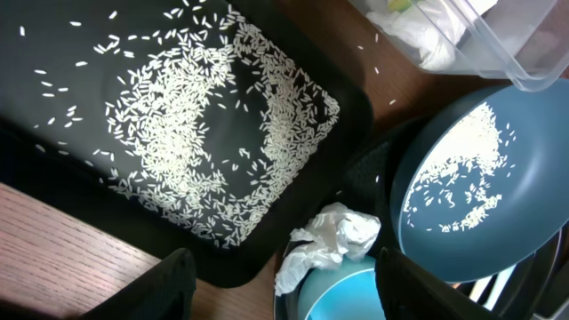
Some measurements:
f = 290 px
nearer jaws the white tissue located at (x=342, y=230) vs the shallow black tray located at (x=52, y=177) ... the white tissue
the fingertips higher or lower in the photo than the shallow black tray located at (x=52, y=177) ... lower
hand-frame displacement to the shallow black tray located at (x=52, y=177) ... 162 mm to the left; 25 mm down; 101 mm forward
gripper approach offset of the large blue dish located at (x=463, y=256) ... 159 mm
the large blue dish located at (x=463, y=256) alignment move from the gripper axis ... 189 mm to the right; 153 mm down
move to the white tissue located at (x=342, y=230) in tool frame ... 48 mm to the right; 90 mm down; 125 mm forward
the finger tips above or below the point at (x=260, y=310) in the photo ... above
